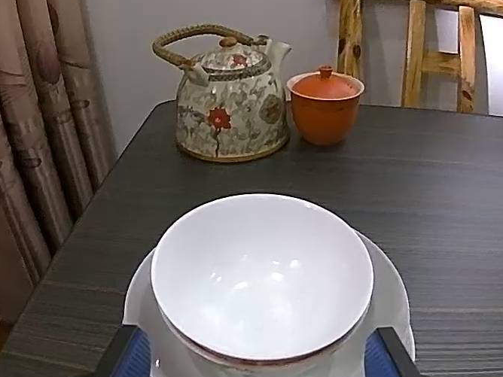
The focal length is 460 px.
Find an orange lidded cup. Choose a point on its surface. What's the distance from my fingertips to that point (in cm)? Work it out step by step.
Where the fingertips would meet: pixel (254, 329), depth ≈ 13.1 cm
Orange lidded cup: pixel (324, 108), depth ≈ 49.0 cm
Forward = object depth - fingertip depth = 49.0 - 13.1 = 35.9 cm
Right of the fingertips ≈ 7.6 cm
Down from the fingertips ≈ -14.4 cm
Total distance = √(forward² + right² + down²) = √(35.9² + 7.6² + (-14.4)²) = 39.4 cm
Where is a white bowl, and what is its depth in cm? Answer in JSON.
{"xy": [263, 269], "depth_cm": 25.2}
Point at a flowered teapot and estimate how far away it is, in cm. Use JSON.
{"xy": [230, 104], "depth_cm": 47.7}
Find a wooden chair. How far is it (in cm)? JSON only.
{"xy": [467, 58], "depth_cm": 68.4}
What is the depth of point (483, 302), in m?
0.33
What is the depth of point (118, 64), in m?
0.90
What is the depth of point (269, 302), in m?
0.23
